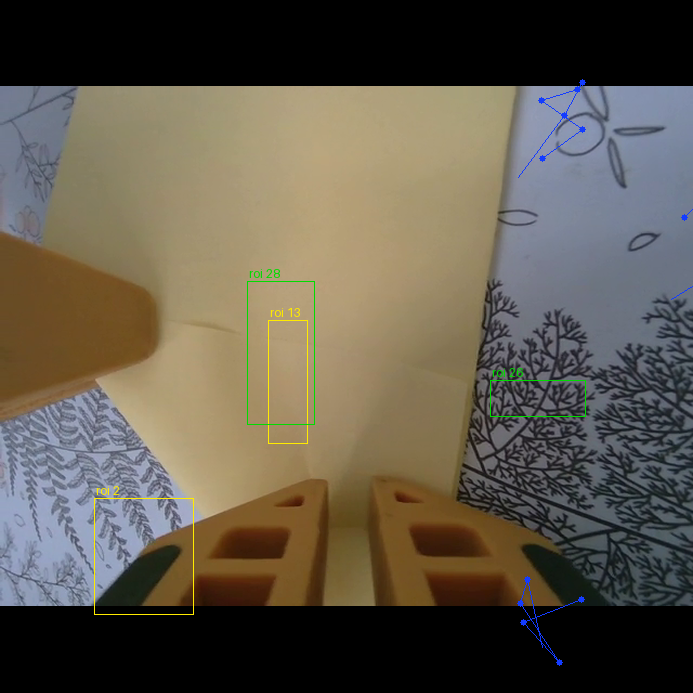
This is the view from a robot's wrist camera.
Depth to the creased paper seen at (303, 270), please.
9.7 cm
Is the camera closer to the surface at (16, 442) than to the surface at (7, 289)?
no
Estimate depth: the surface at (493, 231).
7.5 cm
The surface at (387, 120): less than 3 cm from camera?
no
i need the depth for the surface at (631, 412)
6.8 cm
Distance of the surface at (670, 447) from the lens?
6.6 cm
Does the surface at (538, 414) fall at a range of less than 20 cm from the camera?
yes
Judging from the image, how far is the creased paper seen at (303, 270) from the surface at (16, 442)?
18.0 cm
